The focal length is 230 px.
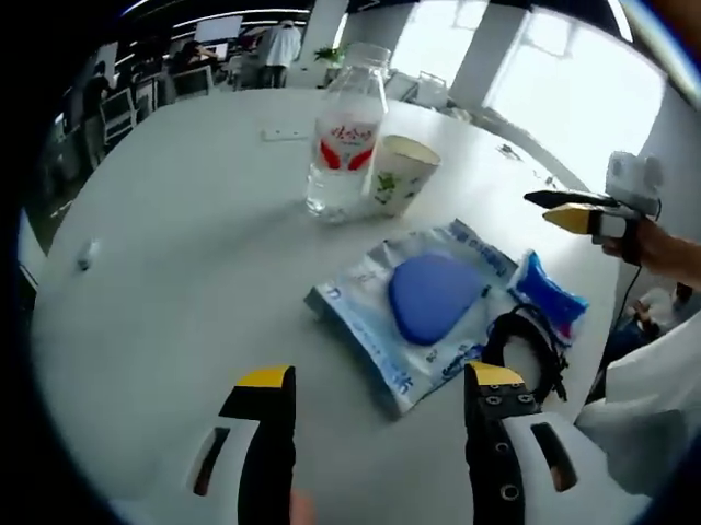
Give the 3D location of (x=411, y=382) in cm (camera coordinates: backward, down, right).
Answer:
(-14.6, 7.8, 2.6)

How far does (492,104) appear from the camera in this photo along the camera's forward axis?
6.272 ft

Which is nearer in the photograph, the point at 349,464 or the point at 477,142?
the point at 349,464

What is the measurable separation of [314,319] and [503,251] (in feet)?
0.91

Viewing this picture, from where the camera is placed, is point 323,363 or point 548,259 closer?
point 323,363

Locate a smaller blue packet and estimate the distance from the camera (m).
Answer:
(548, 293), 0.236 m

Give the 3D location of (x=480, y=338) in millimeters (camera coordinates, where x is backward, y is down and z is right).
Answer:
(-192, 63, 99)

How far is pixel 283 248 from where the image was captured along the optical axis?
0.20 metres

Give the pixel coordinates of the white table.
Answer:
(164,273)

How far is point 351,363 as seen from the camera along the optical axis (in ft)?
0.51

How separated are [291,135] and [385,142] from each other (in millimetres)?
229

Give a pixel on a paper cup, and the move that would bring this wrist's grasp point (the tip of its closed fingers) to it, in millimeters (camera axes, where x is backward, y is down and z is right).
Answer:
(400, 173), offset (-97, -149, 30)

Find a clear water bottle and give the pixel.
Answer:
(345, 137)

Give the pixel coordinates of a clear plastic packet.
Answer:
(411, 312)

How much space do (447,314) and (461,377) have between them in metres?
0.06

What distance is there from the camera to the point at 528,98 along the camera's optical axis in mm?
1505

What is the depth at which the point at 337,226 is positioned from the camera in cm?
23.5

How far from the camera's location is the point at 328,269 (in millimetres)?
199

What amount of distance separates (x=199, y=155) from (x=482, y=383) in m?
0.43

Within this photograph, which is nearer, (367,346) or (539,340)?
(367,346)

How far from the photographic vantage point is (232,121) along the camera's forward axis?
1.181 ft

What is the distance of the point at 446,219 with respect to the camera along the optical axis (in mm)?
303
